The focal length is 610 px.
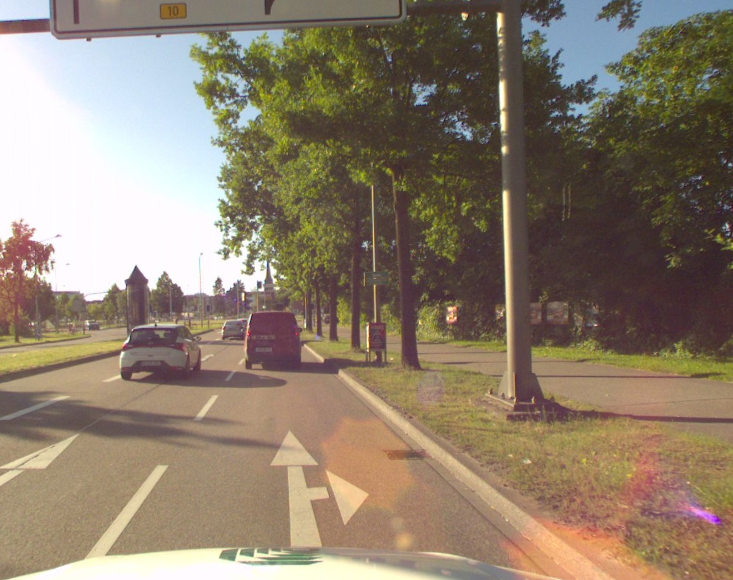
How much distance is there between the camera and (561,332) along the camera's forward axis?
947 inches

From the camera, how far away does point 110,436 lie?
7546mm

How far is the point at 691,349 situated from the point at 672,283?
1.88 m

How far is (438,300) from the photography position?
108ft

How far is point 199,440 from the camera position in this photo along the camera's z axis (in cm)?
747

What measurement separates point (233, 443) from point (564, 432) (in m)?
3.93

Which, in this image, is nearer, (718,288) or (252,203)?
(718,288)

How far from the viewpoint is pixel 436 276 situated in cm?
3382

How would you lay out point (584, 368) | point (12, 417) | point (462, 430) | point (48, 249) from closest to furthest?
point (462, 430)
point (12, 417)
point (584, 368)
point (48, 249)

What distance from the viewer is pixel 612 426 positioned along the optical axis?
7.70 metres

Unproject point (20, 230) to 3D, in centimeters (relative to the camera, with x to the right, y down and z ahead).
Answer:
(-3090, -538, 5034)

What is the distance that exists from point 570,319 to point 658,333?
385 cm

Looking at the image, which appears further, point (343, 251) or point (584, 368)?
point (343, 251)

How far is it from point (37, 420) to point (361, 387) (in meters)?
6.25

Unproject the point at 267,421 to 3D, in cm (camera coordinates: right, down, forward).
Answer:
(-152, 193, 892)

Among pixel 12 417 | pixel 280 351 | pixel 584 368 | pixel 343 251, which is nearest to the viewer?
pixel 12 417

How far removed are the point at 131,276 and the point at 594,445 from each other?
39564mm

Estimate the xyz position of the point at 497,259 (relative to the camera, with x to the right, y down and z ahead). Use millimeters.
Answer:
(4781, -1143, 24868)

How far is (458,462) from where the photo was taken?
6.06 meters

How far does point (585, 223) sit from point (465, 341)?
9.95 meters

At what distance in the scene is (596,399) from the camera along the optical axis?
10095 millimetres

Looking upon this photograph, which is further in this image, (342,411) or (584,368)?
(584,368)

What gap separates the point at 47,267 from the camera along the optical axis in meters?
51.3
